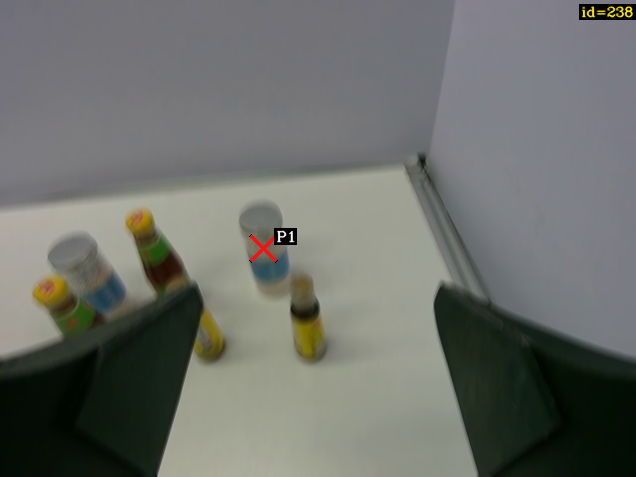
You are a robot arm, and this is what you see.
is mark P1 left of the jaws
Yep
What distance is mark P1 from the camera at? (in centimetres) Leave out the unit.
53.8
